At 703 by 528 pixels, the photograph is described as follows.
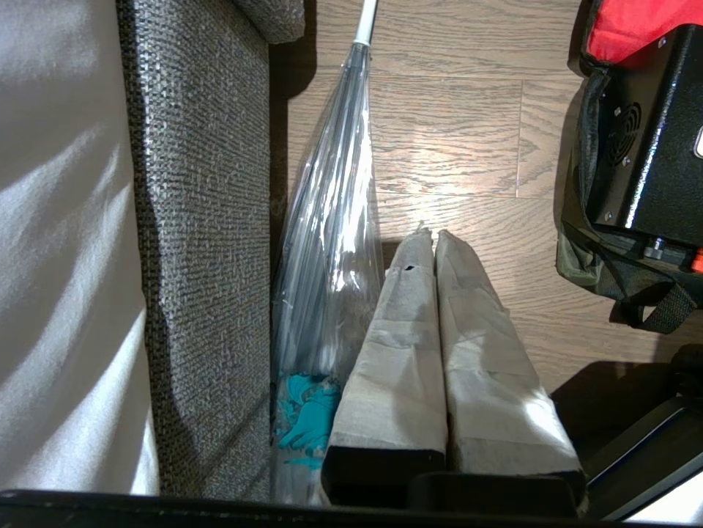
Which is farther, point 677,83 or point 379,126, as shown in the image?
point 379,126

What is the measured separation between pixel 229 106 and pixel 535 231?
0.40 metres

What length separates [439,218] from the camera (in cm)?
59.4

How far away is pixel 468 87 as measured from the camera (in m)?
0.57

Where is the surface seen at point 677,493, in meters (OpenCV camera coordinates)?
(0.327, 0.231, 0.448)

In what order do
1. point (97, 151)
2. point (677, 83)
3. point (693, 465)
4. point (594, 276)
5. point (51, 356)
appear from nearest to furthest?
point (51, 356)
point (97, 151)
point (677, 83)
point (693, 465)
point (594, 276)

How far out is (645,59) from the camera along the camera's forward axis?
1.445ft

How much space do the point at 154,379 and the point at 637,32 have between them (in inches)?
22.17

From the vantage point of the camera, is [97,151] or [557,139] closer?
[97,151]

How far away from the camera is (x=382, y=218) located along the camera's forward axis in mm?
601

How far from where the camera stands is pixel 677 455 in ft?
1.52

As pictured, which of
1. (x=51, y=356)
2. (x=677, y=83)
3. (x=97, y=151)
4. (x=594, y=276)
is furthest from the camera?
(x=594, y=276)

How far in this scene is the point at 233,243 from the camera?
384 millimetres

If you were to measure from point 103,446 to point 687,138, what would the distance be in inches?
19.11

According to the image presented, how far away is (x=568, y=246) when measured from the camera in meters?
0.57

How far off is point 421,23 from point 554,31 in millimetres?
161

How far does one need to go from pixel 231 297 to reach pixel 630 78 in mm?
442

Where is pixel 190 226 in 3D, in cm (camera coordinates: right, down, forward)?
(-10.2, -2.4, 30.7)

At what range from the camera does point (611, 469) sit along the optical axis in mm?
556

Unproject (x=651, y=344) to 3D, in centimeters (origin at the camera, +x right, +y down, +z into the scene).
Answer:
(38.8, 10.4, 58.4)

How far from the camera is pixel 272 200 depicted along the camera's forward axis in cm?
61.1

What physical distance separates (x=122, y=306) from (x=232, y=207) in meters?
0.15

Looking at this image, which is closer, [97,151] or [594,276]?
[97,151]
